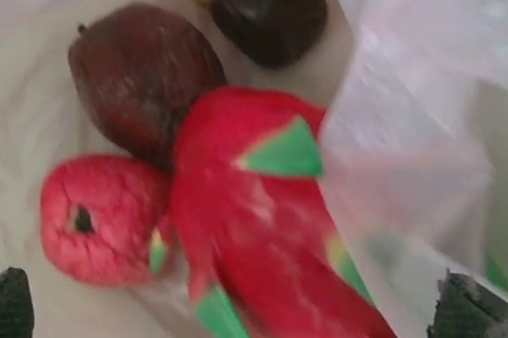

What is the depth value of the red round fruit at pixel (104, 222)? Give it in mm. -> Approximately 233 millimeters
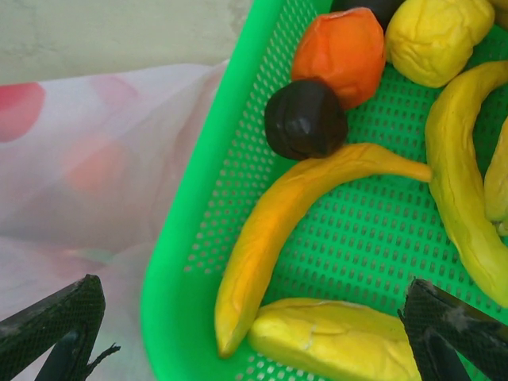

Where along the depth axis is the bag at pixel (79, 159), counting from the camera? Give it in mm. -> Approximately 236 millimeters
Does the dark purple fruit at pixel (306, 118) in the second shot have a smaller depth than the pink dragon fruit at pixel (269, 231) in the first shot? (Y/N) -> N
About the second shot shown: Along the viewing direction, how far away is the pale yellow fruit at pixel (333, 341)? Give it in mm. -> Approximately 195 millimeters
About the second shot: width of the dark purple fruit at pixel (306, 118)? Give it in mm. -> Approximately 61 millimeters
